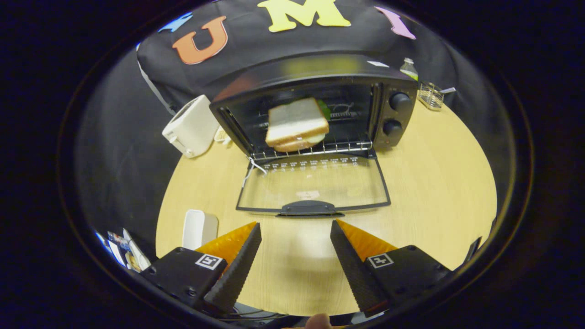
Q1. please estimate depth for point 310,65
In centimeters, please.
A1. 20.5 cm

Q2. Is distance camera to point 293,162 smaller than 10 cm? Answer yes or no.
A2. No

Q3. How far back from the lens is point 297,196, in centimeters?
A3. 27.8 cm

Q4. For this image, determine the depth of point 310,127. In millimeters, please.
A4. 232 mm

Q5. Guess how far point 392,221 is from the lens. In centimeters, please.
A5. 20.9 cm

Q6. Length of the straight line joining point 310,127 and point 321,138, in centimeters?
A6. 2.9 cm

